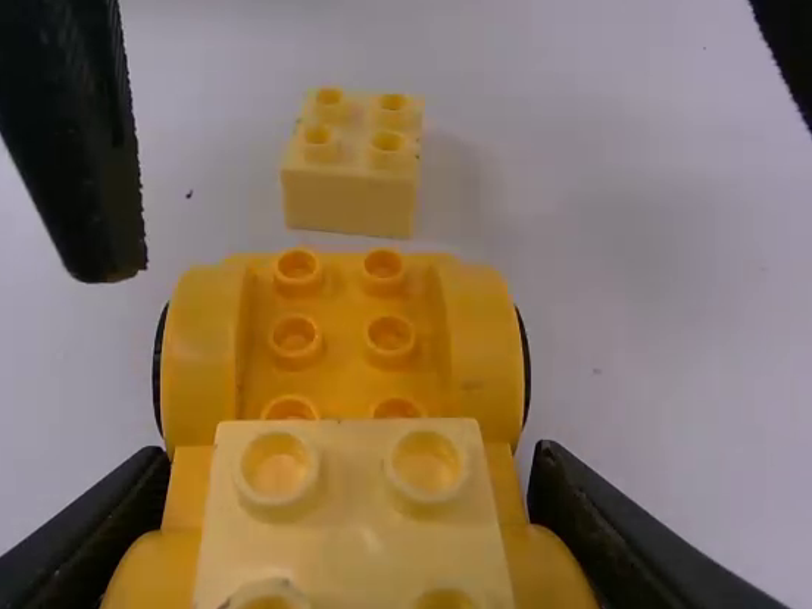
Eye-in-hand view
The real width of the light yellow block at (x=350, y=194) is roughly 33 mm.
Looking at the yellow block car at (x=343, y=355) and the light yellow block at (x=350, y=194), the camera sits closer to the yellow block car.
